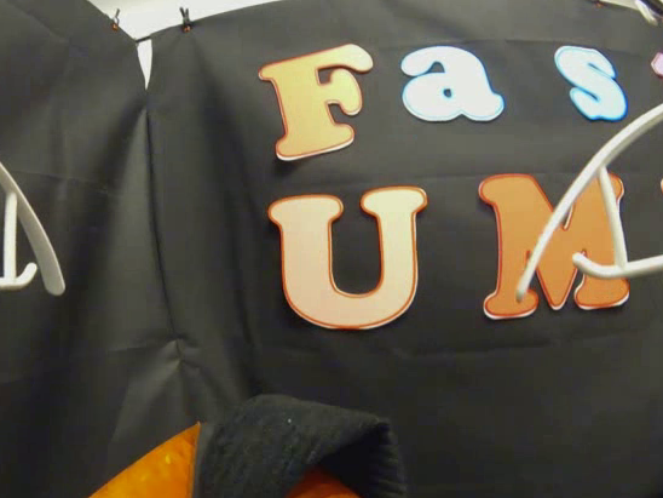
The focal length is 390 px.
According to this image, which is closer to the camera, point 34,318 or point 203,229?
point 34,318

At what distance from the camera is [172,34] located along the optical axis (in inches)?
36.47

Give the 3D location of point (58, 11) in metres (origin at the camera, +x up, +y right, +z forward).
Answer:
(0.643, -0.573, 0.561)

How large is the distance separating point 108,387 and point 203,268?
37.6 cm

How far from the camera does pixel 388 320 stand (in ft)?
2.389

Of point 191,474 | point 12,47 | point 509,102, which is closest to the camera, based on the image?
point 191,474

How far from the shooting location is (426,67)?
78.1 centimetres

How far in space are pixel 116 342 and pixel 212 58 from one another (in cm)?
85.4

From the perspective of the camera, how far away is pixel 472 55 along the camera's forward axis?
29.76 inches

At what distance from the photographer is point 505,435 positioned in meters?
0.655

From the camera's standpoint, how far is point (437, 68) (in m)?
0.777

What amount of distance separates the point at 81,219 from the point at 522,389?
939 millimetres

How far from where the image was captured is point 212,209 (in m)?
0.870

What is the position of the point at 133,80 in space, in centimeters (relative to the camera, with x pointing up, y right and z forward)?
(53.5, -51.1, 86.3)

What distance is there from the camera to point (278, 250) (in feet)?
2.668

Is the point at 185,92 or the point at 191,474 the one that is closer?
the point at 191,474

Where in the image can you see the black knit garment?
(286, 465)

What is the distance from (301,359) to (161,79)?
910 mm
